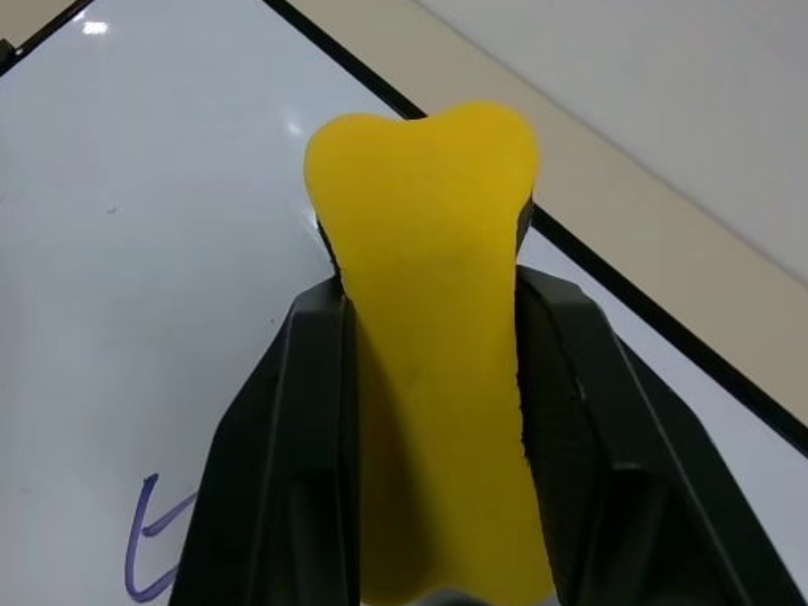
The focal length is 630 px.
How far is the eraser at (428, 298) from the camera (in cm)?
8.6
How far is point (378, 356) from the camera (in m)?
0.08
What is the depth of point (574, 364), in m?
0.07
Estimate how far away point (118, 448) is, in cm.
14.5
